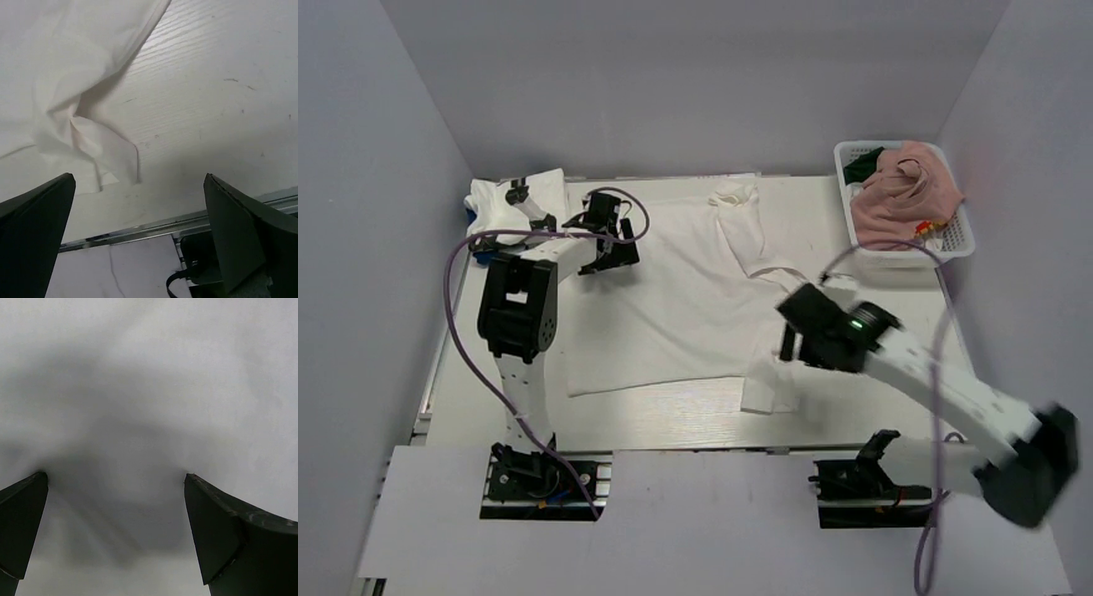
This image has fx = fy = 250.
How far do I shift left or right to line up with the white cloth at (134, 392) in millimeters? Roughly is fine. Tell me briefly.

Best guess: 12 mm to the right.

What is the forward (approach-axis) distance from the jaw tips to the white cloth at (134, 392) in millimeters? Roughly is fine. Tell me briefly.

32 mm in the pointing direction.

